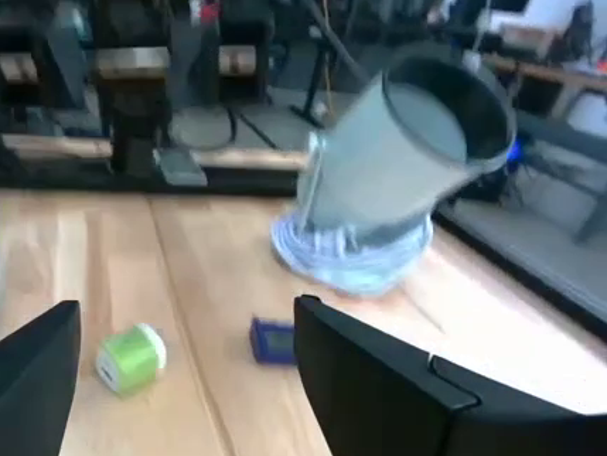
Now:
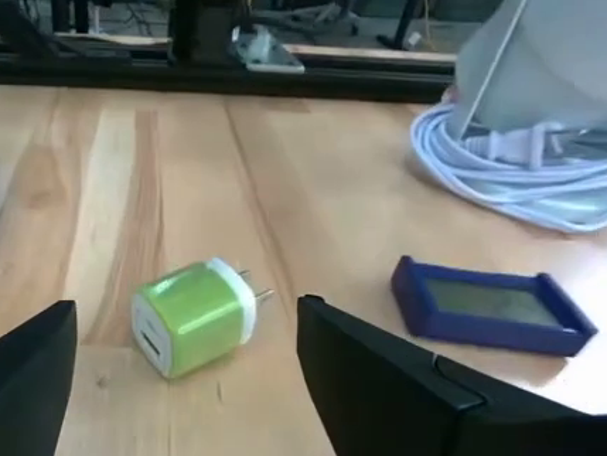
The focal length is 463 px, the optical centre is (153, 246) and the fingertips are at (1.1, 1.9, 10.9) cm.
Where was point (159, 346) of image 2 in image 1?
[112, 375]
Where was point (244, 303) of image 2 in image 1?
[158, 348]
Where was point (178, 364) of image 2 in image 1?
[124, 386]
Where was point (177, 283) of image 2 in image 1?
[121, 338]
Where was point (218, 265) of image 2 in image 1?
[143, 326]
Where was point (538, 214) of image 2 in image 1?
[342, 286]
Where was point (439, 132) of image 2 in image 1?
[288, 230]
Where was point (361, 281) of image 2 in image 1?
[234, 334]
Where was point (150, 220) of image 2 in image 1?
[102, 300]
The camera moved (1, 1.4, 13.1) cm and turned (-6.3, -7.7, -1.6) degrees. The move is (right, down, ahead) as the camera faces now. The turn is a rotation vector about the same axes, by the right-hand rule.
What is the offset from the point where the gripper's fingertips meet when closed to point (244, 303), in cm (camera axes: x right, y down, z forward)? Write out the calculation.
Same point in image 1: (158, 348)
Lens distortion: small
With the camera's turn undone = (158, 348) rotated by (6.3, 7.7, 1.6) degrees = (218, 297)
Parallax in x = 218 - 244 = -26 px
Pixels from centre = 218 - 153 = 65 px
Depth = (focal length · move right - pixels from centre · move ahead) / parallax = (463 · 1 - 65 · 13.1) / (-26) = (463 - 851.5) / (-26) = -388.5 / (-26) = 14.9 cm
Right of the camera = (x - centre x) · depth / focal length = (244 - 153) · 14.9 / 463 = 2.9 cm
Down from the camera = (y - centre y) · depth / focal length = (303 - 246) · 14.9 / 463 = 1.8 cm
From the fingertips = (right, down, depth) - fingertips = (2.9, 1.8, 14.9) - (1.1, 1.9, 10.9) = (1.8, -0.1, 4.0) cm
Is that point where the fingertips would close? no
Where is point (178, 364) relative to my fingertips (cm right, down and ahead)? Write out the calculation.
Same point in image 1: (124, 386)
Lens distortion: small
With the camera's turn undone = (124, 386) rotated by (6.3, 7.7, 1.6) degrees = (183, 332)
Parallax in y = 332 - 364 = -32 px
Pixels from centre = 332 - 246 = 86 px
Depth = (focal length · move down - pixels from centre · move ahead) / parallax = (463 · 1.4 - 86 · 13.1) / (-32) = (648.2 - 1126.6) / (-32) = -478.4 / (-32) = 14.9 cm
Right of the camera = (x - centre x) · depth / focal length = (178 - 153) · 14.9 / 463 = 0.8 cm
Down from the camera = (y - centre y) · depth / focal length = (364 - 246) · 14.9 / 463 = 3.8 cm
From the fingertips = (right, down, depth) - fingertips = (0.8, 3.8, 14.9) - (1.1, 1.9, 10.9) = (-0.3, 1.9, 4.0) cm
Is that point where the fingertips would close? no
